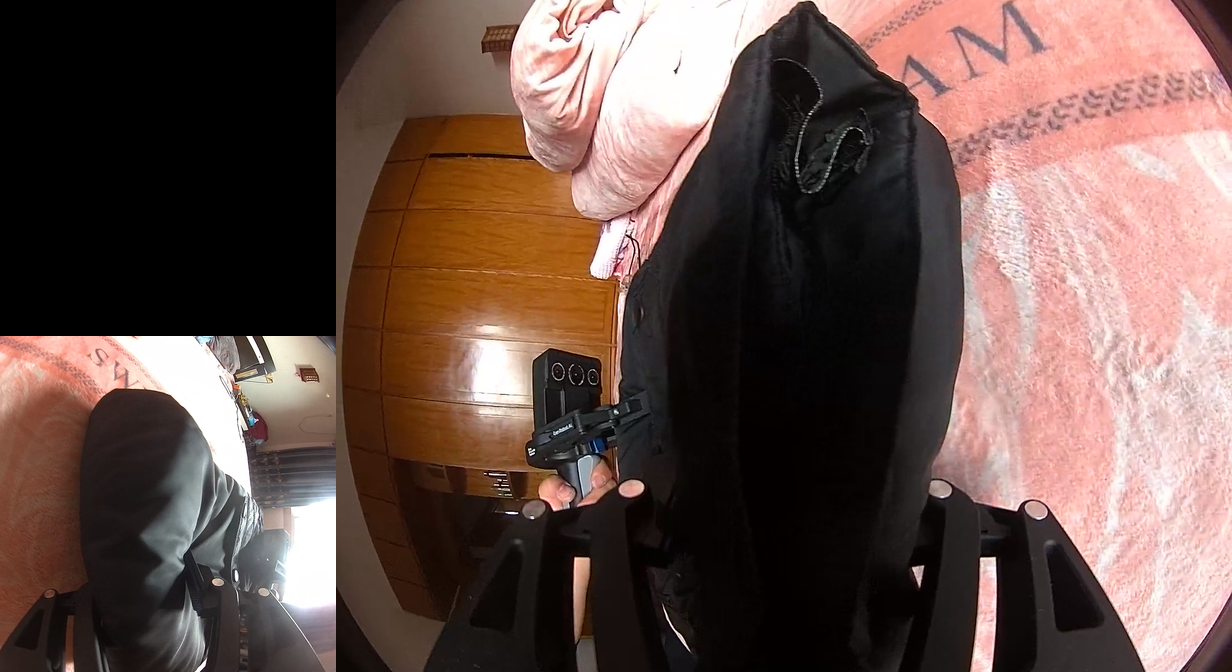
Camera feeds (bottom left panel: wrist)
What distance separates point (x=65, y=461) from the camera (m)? 0.095 m
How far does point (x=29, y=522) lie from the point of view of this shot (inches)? 2.8 in
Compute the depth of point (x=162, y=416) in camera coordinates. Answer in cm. 9.1 cm
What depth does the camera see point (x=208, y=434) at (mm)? 335 mm
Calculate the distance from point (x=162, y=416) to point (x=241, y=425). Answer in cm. 189.7 cm
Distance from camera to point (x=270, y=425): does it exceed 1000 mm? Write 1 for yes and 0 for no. 1
